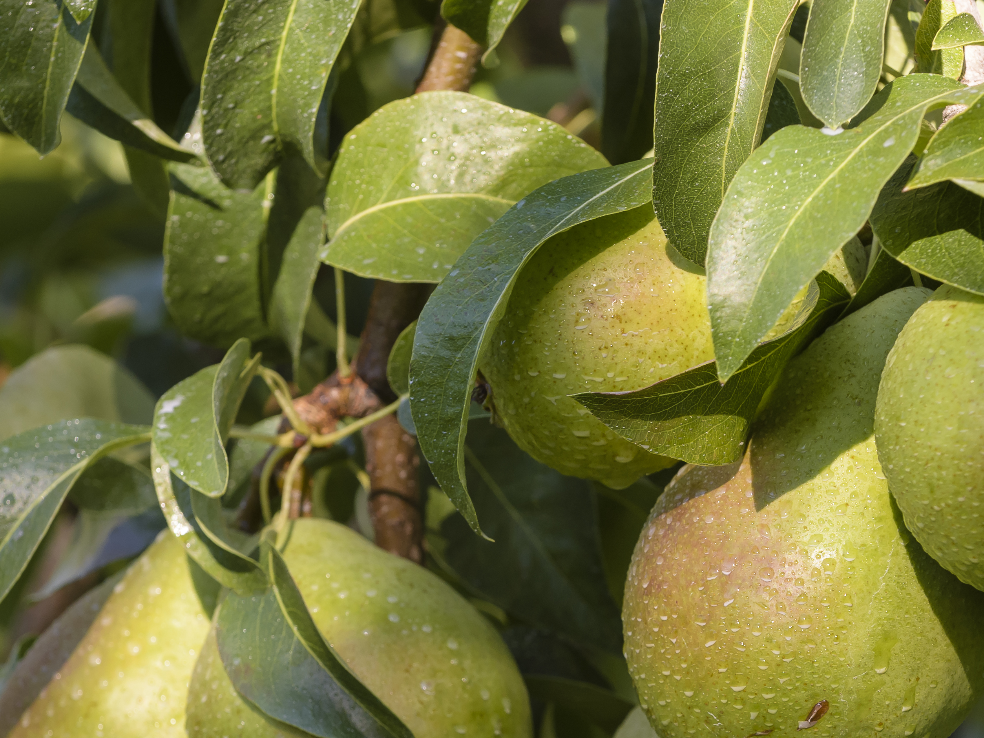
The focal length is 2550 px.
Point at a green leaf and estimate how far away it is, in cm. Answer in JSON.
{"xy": [482, 305], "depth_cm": 49.4}
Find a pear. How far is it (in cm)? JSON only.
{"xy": [806, 600], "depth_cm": 48.0}
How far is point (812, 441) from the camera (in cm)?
49.0
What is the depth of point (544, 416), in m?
0.512
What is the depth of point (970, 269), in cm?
46.2
